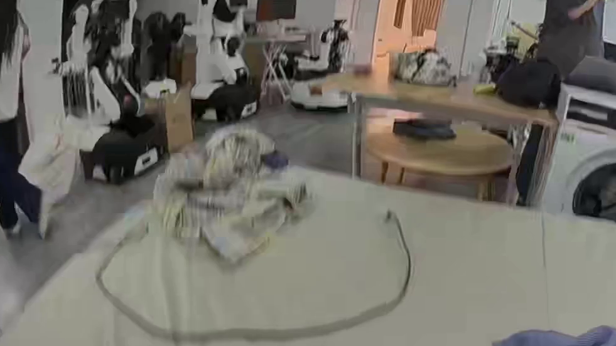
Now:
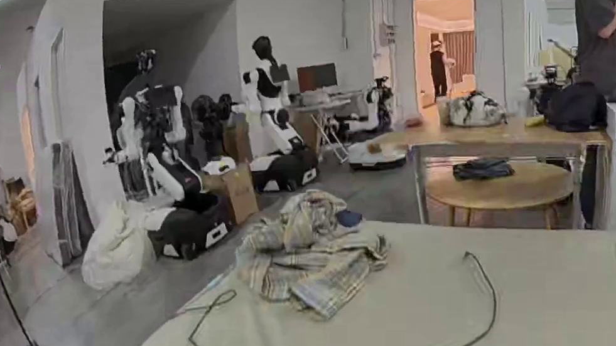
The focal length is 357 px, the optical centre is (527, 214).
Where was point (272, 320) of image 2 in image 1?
[180, 264]
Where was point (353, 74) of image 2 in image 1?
[313, 11]
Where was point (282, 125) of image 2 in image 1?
[231, 53]
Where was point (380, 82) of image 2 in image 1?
[338, 24]
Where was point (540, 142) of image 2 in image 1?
[487, 111]
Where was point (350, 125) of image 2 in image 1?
[299, 63]
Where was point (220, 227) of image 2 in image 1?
[151, 153]
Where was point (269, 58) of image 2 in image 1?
out of view
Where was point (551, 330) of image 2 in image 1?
[463, 308]
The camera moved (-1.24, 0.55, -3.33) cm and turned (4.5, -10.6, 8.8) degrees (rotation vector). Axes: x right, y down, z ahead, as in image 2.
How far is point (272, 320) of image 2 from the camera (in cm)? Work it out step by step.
Same point in image 1: (180, 264)
Lens distortion: too large to triangulate
Estimated depth ≈ 55.3 cm
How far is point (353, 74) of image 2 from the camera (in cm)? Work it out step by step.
Same point in image 1: (313, 11)
Lens distortion: too large to triangulate
Estimated depth ≈ 513.6 cm
